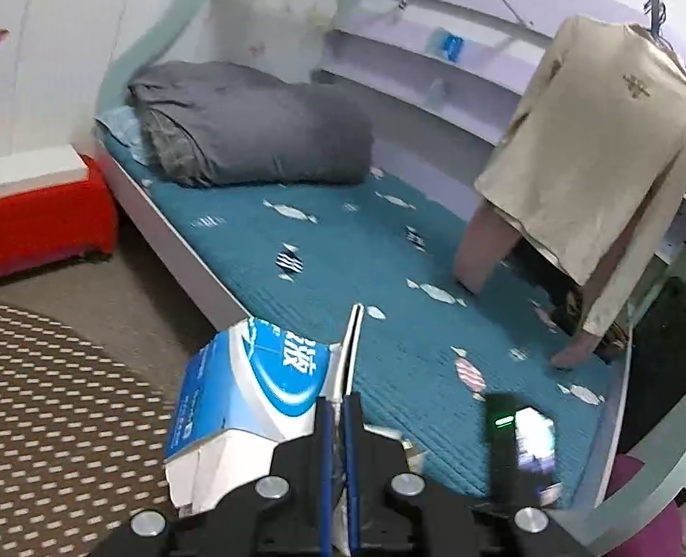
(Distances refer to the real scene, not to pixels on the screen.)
distance between the spot at [42, 172] and the spot at [465, 549]:
1506 millimeters
sensor-to-spot at [134, 243] distance:
1534 millimeters
the spot at [134, 243] / the spot at [164, 12] distance:
1010 millimeters
depth reading for the spot at [517, 253]:
1422 millimeters
the spot at [42, 172] distance from lens:
1044 millimeters
the spot at [65, 379] camera range:
229 millimeters
